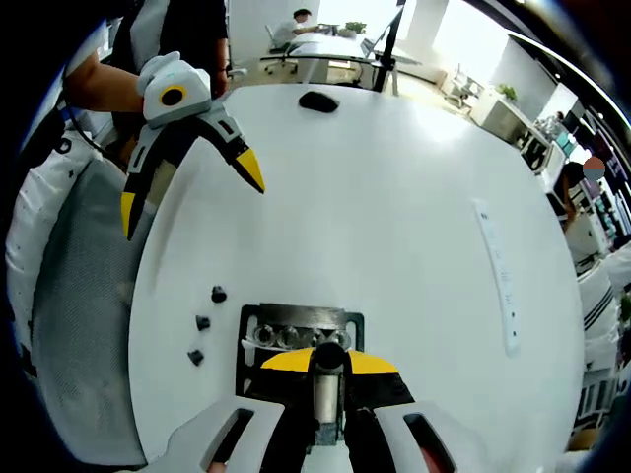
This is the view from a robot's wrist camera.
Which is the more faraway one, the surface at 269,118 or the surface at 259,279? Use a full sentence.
When the surface at 269,118 and the surface at 259,279 are compared by camera distance, the farther is the surface at 269,118.

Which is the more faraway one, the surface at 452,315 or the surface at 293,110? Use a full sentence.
When the surface at 452,315 and the surface at 293,110 are compared by camera distance, the farther is the surface at 293,110.

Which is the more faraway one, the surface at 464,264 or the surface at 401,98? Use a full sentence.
When the surface at 464,264 and the surface at 401,98 are compared by camera distance, the farther is the surface at 401,98.

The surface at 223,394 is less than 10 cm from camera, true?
No.

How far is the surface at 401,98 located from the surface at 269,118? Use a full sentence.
The surface at 269,118 lies at a distance from the surface at 401,98 of about 45.5 cm.

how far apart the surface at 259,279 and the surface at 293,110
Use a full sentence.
Taking depth into account, the surface at 259,279 and the surface at 293,110 are 39.6 cm apart.

